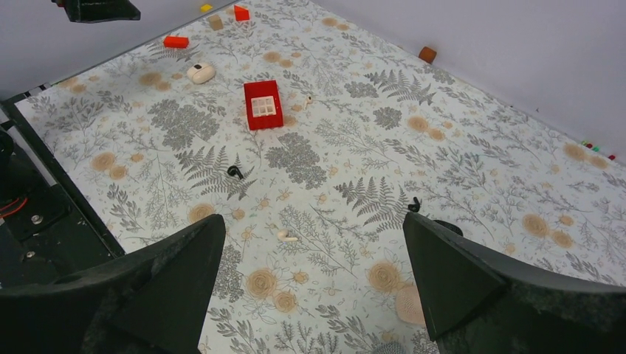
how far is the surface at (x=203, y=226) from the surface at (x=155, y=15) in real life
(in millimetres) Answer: 894 millimetres
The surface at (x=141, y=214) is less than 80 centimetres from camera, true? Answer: Yes
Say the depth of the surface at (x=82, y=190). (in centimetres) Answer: 51.7 centimetres
